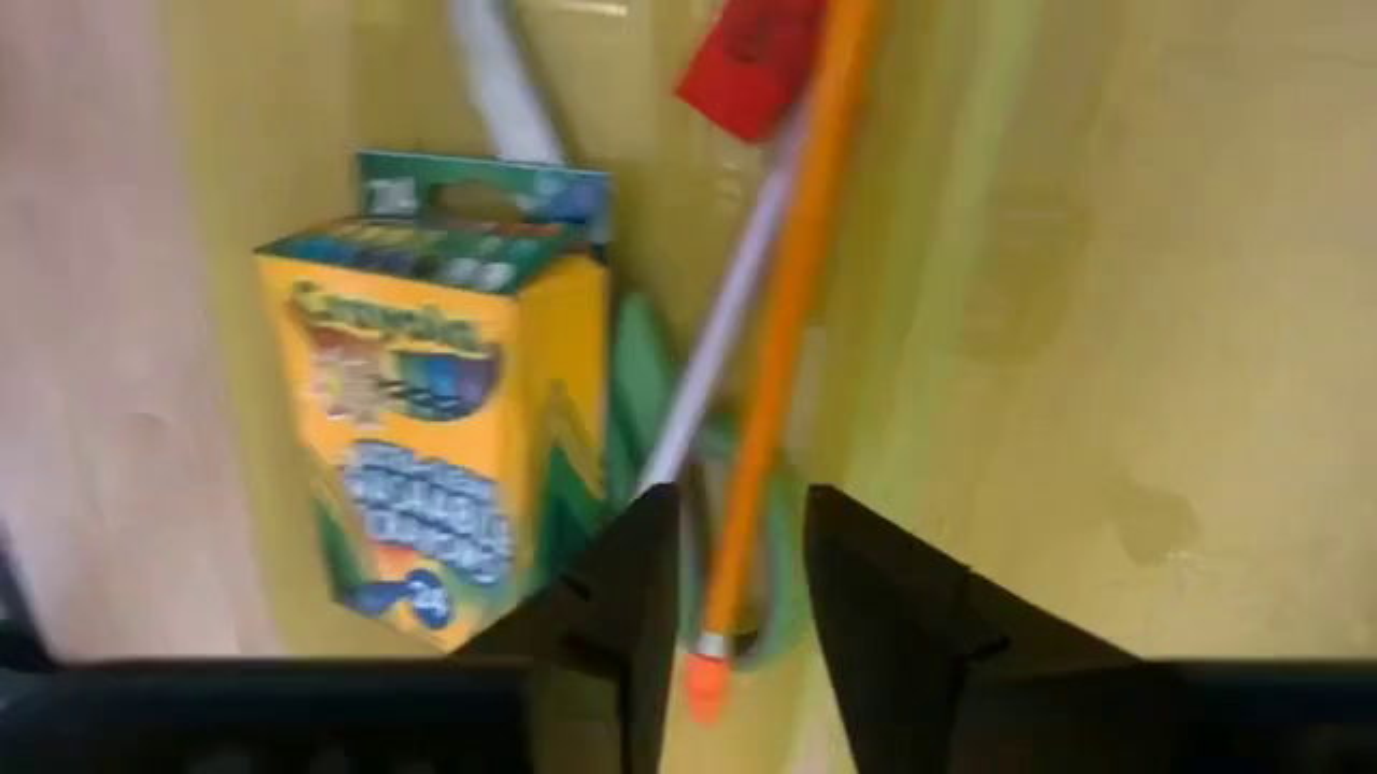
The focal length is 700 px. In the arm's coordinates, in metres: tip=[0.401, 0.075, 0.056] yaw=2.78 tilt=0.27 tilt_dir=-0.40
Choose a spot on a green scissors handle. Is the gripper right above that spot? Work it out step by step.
Green scissors handle: at (635, 409)
Going straight down, the gripper lands at: (804, 363)
Offset right in the image ~ -0.041 m
Offset up in the image ~ -0.011 m
Image right, in the arm's axes = (cos(yaw), sin(yaw)) = (cos(2.78), sin(2.78)) = (-0.935, 0.354)
Image up, in the arm's axes = (-sin(yaw), cos(yaw)) = (-0.354, -0.935)
Move = offset right * image right + offset up * image up = -0.041 * (-0.935, 0.354) + (-0.011) * (-0.354, -0.935) = (0.042, -0.004) m
Goal = tip + move = (0.401, 0.075) + (0.042, -0.004) = (0.443, 0.071) m
Length of the move = sqrt(0.042**2 + (-0.004)**2) = 0.042 m
Lined up (within 0.02 m)? 0.042 >= 0.02, so no
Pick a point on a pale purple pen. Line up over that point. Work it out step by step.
Pale purple pen: at (721, 323)
Going straight down, the gripper lands at: (804, 363)
Offset right in the image ~ -0.019 m
Offset up in the image ~ 0.012 m
Image right, in the arm's axes = (cos(yaw), sin(yaw)) = (cos(2.78), sin(2.78)) = (-0.935, 0.354)
Image up, in the arm's axes = (-sin(yaw), cos(yaw)) = (-0.354, -0.935)
Move = offset right * image right + offset up * image up = -0.019 * (-0.935, 0.354) + 0.012 * (-0.354, -0.935) = (0.014, -0.018) m
Goal = tip + move = (0.401, 0.075) + (0.014, -0.018) = (0.415, 0.057) m
Length of the move = sqrt(0.014**2 + (-0.018)**2) = 0.023 m
Lined up already (within 0.02 m)? 0.023 >= 0.02, so no
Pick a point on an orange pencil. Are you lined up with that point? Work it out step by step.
Orange pencil: at (786, 323)
Going straight down, the gripper lands at: (804, 363)
Offset right in the image ~ -0.003 m
Offset up in the image ~ 0.014 m
Image right, in the arm's axes = (cos(yaw), sin(yaw)) = (cos(2.78), sin(2.78)) = (-0.935, 0.354)
Image up, in the arm's axes = (-sin(yaw), cos(yaw)) = (-0.354, -0.935)
Move = offset right * image right + offset up * image up = -0.003 * (-0.935, 0.354) + 0.014 * (-0.354, -0.935) = (-0.002, -0.014) m
Goal = tip + move = (0.401, 0.075) + (-0.002, -0.014) = (0.399, 0.061) m
Length of the move = sqrt((-0.002)**2 + (-0.014)**2) = 0.014 m
Lined up (within 0.02 m)? 0.014 < 0.02, so yes
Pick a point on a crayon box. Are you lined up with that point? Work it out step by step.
Crayon box: at (431, 409)
Going straight down, the gripper lands at: (804, 363)
Offset right in the image ~ -0.081 m
Offset up in the image ~ -0.005 m
Image right, in the arm's axes = (cos(yaw), sin(yaw)) = (cos(2.78), sin(2.78)) = (-0.935, 0.354)
Image up, in the arm's axes = (-sin(yaw), cos(yaw)) = (-0.354, -0.935)
Move = offset right * image right + offset up * image up = -0.081 * (-0.935, 0.354) + (-0.005) * (-0.354, -0.935) = (0.078, -0.024) m
Goal = tip + move = (0.401, 0.075) + (0.078, -0.024) = (0.479, 0.051) m
Length of the move = sqrt(0.078**2 + (-0.024)**2) = 0.082 m
Lined up (within 0.02 m)? 0.082 >= 0.02, so no
